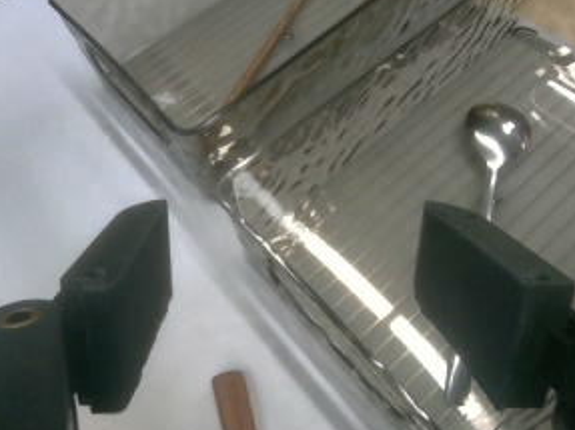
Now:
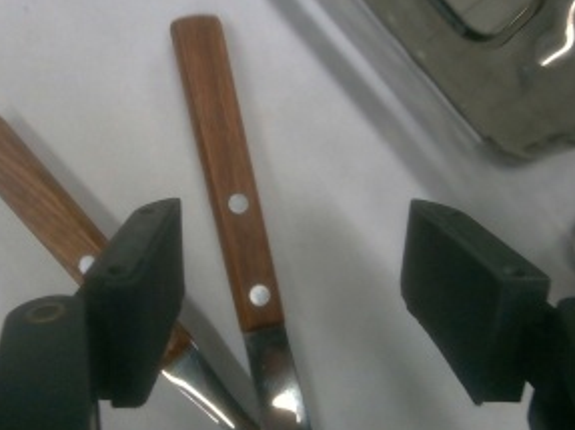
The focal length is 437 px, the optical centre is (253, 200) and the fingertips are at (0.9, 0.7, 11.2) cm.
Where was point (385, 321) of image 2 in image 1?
out of view
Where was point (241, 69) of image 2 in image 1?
[258, 404]
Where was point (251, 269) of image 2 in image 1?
out of view
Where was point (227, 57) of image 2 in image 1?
[249, 403]
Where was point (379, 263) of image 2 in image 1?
out of view
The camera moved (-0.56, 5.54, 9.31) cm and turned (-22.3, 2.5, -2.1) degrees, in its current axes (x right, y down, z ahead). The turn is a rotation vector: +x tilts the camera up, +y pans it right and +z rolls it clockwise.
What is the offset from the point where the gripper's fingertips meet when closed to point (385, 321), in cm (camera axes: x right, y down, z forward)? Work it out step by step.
Same point in image 1: out of view, so can't triangulate
Depth by eye ≈ 13.5 cm
Right of the camera = (x − centre x) × depth ÷ focal length = (385 − 253) × 13.5 ÷ 437 = 4.1 cm
Down from the camera = (y − centre y) × depth ÷ focal length = (321 − 200) × 13.5 ÷ 437 = 3.7 cm
Offset = (right, down, depth) − fingertips = (4.1, 3.7, 13.5) − (0.9, 0.7, 11.2) = (3.2, 3.0, 2.3) cm
Between the fingers? no
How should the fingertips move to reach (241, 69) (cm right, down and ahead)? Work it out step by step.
Same point in image 1: (258, 404)
Lens distortion: small
Without the rotation = (258, 404) rotated by (22.3, -2.5, 2.1) degrees = (235, 221)
Parallax in y = 221 − 69 = 152 px
Pixels from centre = 221 − 200 = 21 px
Depth = (focal length × move down − pixels from centre × move ahead) ÷ parallax = (437 × 5.54 − 21 × 9.31) ÷ 152 = (2420.98 − 195.51) ÷ 152 = 2225.47 ÷ 152 = 14.6 cm
Right of the camera = (x − centre x) × depth ÷ focal length = (241 − 253) × 14.6 ÷ 437 = -0.4 cm
Down from the camera = (y − centre y) × depth ÷ focal length = (69 − 200) × 14.6 ÷ 437 = -4.4 cm
Offset = (right, down, depth) − fingertips = (-0.4, -4.4, 14.6) − (0.9, 0.7, 11.2) = (-1.3, -5.1, 3.4) cm
Between the fingers? no
